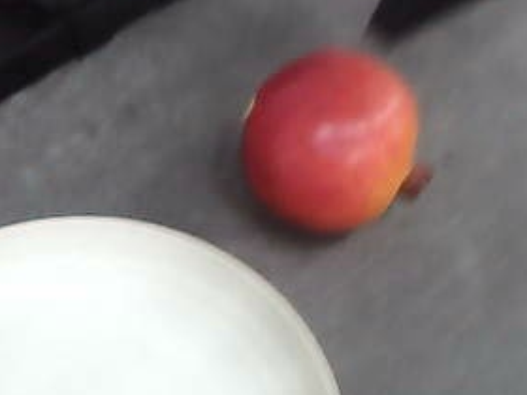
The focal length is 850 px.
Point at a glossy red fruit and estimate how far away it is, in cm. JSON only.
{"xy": [332, 121], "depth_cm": 37.0}
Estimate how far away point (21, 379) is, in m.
0.354
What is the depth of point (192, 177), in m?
0.428
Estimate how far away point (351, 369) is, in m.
0.386
